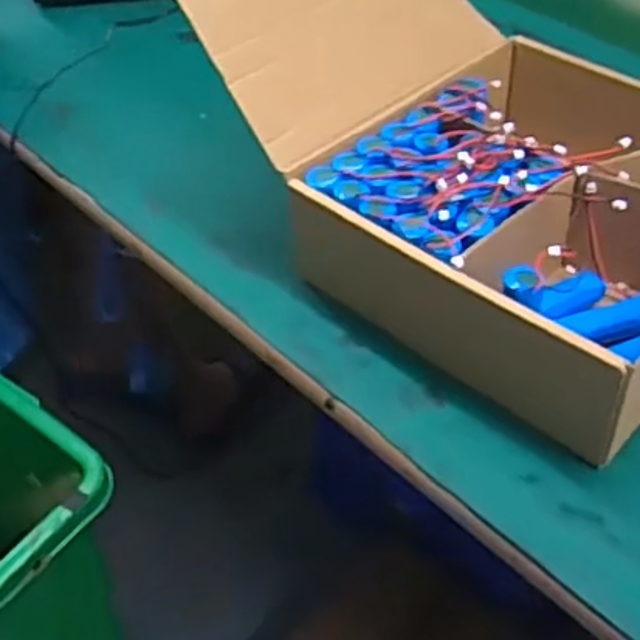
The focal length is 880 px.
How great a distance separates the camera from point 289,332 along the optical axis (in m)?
0.466

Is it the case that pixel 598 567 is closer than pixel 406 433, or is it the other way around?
pixel 598 567

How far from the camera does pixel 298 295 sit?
480 mm

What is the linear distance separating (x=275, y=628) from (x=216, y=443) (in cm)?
27.2

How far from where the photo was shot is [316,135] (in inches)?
18.22

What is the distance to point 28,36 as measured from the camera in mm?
713

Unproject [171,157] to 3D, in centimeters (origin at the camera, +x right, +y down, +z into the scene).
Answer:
(-9.8, -10.9, 58.7)

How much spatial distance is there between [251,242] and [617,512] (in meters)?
0.254

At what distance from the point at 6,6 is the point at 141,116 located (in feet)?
0.733

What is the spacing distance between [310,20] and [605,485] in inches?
11.07

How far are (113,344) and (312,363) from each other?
0.756 m

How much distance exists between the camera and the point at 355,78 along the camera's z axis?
1.575 feet

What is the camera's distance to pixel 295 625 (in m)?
1.214

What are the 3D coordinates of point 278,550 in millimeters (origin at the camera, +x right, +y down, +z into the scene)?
(-58, 329, 1278)

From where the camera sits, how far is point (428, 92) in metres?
0.495

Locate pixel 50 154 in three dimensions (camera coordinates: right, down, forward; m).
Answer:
(-0.176, -0.109, 0.582)

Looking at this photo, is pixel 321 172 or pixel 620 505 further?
pixel 321 172

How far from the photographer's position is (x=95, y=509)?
23.72 inches

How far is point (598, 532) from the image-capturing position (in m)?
0.373

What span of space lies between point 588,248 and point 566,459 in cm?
12.3
